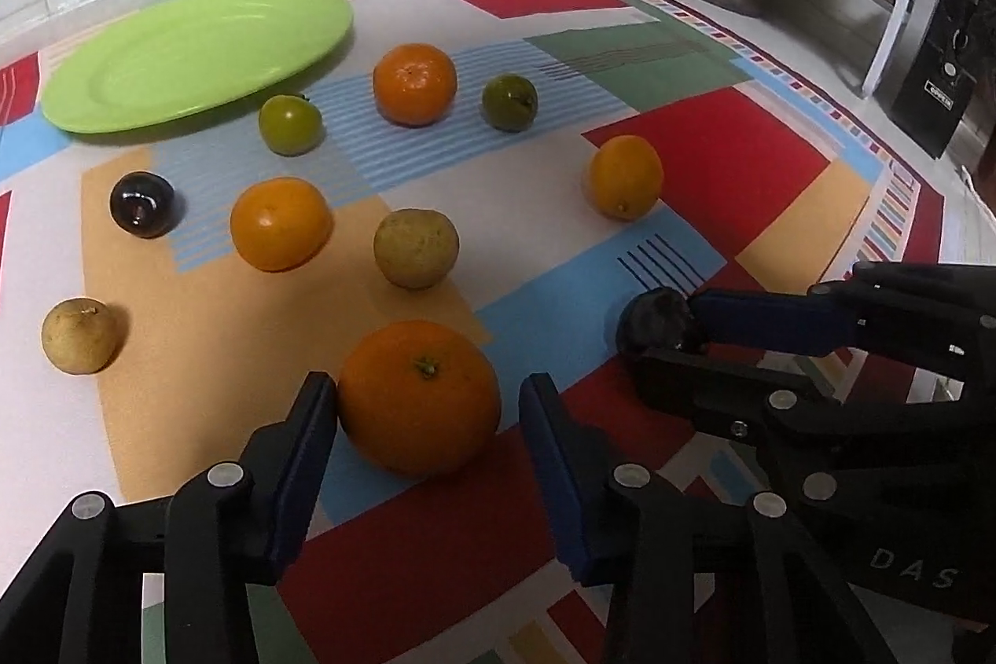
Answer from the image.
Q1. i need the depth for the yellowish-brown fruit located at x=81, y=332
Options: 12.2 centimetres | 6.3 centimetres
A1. 12.2 centimetres

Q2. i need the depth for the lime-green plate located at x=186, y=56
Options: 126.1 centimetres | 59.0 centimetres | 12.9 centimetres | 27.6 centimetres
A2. 27.6 centimetres

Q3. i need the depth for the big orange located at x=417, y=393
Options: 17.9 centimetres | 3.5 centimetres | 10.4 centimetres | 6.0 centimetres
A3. 10.4 centimetres

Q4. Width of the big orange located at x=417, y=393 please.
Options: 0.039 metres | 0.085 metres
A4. 0.039 metres

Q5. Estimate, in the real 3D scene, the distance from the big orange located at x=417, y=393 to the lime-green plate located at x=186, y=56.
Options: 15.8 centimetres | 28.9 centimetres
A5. 28.9 centimetres

